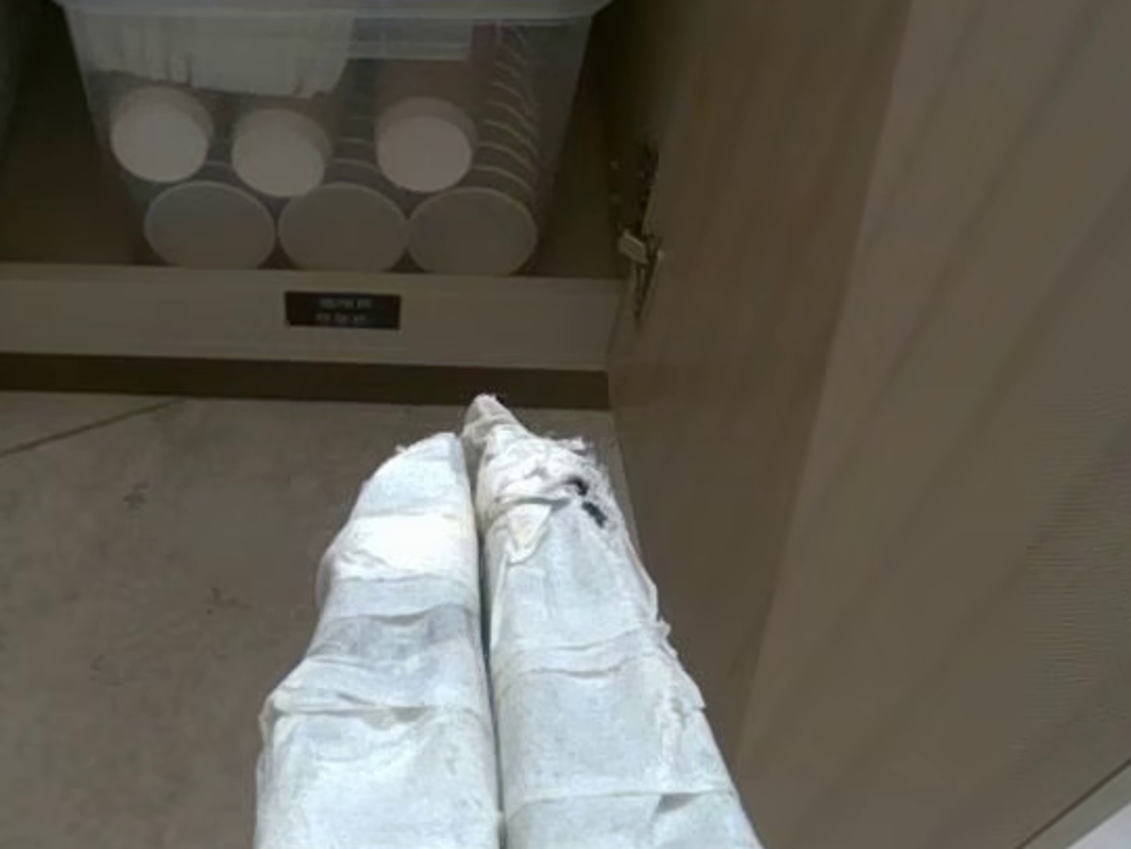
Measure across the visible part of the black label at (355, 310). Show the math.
True span: about 6.9 cm
Edges: (287, 308), (399, 312)
Apparent span = sqrt((399 - 287)^2 + (312 - 308)^2) = 112 px
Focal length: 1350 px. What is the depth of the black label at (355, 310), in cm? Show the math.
Depth = focal length * true span / apparent span = 1350 * 6.9 / 112 = 83.2 cm
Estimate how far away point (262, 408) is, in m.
0.906
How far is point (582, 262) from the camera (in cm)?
82.3
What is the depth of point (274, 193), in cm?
79.5
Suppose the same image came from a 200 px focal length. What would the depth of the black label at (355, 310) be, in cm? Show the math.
Depth = focal length * true span / apparent span = 200 * 6.9 / 112 = 12.3 cm
